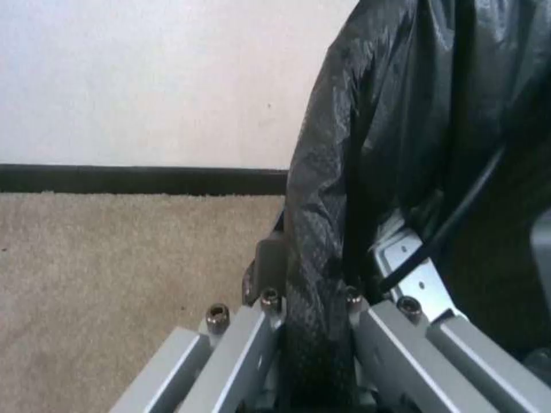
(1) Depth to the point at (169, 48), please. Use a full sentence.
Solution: The point at (169, 48) is at a depth of 41.5 cm.
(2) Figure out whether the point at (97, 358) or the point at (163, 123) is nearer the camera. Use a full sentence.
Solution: Weighing the point at (163, 123) against the point at (97, 358) for camera distance, the nearer is the point at (97, 358).
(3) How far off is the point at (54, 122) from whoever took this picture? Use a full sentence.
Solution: The range from the camera to the point at (54, 122) is 46.8 cm.
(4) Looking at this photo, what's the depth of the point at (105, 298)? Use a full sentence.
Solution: The picture puts the point at (105, 298) at a depth of 46.8 cm.
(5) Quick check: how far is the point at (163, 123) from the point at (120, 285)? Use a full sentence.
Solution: A string stretched from the point at (163, 123) to the point at (120, 285) would measure 22.5 cm.
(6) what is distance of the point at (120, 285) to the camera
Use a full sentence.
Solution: The distance between the lens and the point at (120, 285) is 48.3 cm.
